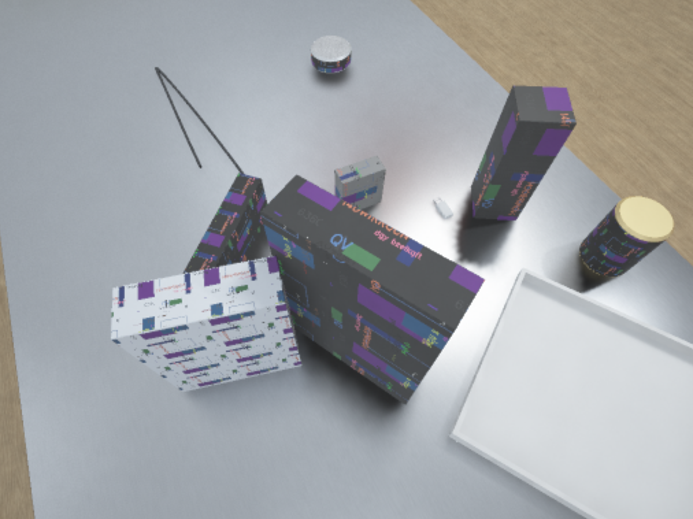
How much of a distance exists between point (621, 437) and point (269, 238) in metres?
0.50

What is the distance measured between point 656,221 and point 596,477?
33.5 cm

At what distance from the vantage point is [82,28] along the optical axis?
973mm

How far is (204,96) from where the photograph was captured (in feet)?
2.83

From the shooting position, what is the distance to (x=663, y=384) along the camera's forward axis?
599 millimetres

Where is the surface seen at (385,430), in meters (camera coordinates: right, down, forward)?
(0.049, 0.218, 0.565)

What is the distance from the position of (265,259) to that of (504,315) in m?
0.36

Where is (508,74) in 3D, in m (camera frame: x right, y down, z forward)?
(0.858, -0.985, 2.331)

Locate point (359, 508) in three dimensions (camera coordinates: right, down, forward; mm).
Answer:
(14, 294, 522)

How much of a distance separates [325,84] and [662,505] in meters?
0.84

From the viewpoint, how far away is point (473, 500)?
53.0cm

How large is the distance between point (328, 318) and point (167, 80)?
0.68 m

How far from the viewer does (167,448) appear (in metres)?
0.55

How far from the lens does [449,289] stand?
34.9cm

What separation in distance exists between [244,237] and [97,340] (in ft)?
0.84

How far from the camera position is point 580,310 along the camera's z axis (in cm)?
64.8

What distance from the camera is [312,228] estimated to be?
37.5 cm

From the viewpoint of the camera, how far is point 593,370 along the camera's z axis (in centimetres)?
60.6
